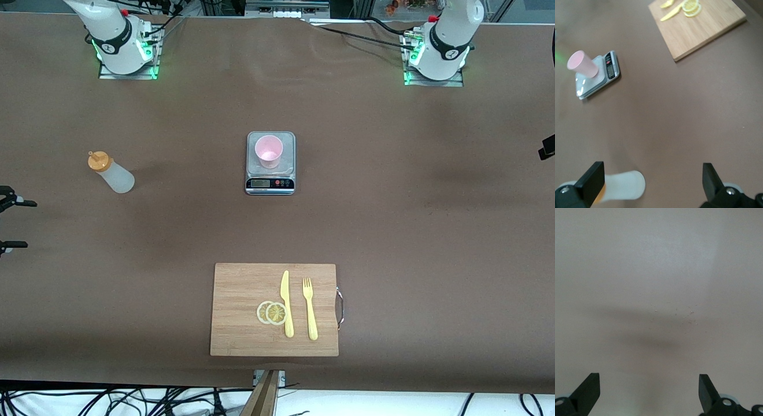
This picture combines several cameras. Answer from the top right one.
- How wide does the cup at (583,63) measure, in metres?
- 0.068 m.
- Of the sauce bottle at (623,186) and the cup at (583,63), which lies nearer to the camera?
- The sauce bottle.
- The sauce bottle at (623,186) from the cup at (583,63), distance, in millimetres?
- 426 mm.
